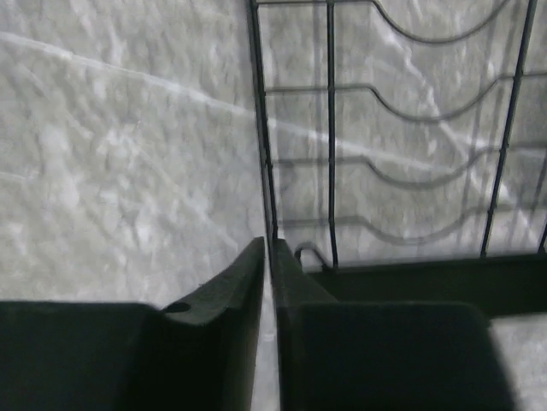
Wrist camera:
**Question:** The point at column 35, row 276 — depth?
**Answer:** Approximately 8.7 in.

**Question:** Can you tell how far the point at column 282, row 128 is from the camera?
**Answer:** 7.4 in from the camera.

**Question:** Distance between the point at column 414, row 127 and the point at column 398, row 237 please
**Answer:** That's roughly 2.9 in.

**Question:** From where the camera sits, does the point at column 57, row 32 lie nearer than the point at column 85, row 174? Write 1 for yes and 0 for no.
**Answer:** 1

